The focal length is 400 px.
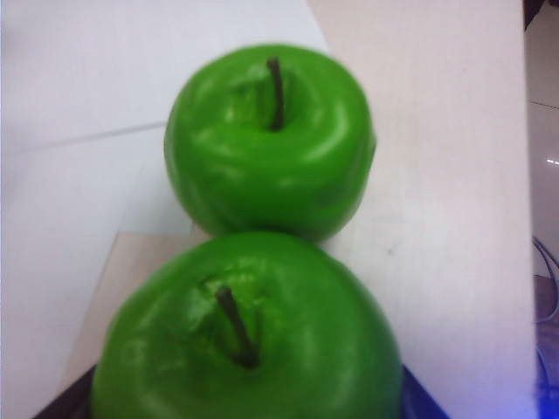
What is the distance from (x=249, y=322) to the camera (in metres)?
0.087

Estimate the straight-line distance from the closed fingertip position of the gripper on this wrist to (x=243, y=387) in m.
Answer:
0.016

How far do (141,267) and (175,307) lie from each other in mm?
94

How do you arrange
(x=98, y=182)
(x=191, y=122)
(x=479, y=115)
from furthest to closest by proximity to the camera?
(x=479, y=115) → (x=98, y=182) → (x=191, y=122)

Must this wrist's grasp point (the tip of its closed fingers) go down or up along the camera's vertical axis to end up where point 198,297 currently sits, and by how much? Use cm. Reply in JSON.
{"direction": "up", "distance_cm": 1.8}

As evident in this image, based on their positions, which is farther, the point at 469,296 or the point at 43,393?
the point at 469,296

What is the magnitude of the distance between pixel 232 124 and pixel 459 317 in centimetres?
12.6

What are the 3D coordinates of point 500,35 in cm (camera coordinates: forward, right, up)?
(26.2, 14.0, 11.6)

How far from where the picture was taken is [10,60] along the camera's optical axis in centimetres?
22.6

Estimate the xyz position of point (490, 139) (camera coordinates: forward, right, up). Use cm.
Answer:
(22.0, 11.2, 3.9)

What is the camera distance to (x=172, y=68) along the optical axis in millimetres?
230

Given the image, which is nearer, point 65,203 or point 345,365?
point 345,365

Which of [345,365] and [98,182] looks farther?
[98,182]

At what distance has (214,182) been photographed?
12.9 centimetres

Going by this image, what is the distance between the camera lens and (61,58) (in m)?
0.229

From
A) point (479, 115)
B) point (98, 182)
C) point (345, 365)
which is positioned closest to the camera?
point (345, 365)

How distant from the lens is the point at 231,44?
9.56 inches

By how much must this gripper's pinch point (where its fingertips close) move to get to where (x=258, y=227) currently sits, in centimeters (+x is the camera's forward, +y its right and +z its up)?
(3.9, 0.0, 3.2)

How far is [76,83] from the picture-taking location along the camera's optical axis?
0.221 m

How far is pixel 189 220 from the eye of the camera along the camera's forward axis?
7.31 inches

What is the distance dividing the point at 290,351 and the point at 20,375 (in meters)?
0.128

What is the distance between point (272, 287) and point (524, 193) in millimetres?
171

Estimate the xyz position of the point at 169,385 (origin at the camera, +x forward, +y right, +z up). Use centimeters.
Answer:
(7.8, -2.3, -3.4)

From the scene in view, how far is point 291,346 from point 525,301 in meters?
0.142

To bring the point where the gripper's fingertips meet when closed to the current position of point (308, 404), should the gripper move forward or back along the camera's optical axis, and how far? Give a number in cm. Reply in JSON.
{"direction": "back", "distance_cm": 1.9}

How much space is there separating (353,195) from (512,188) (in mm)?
115

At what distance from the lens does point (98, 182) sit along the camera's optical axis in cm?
19.2
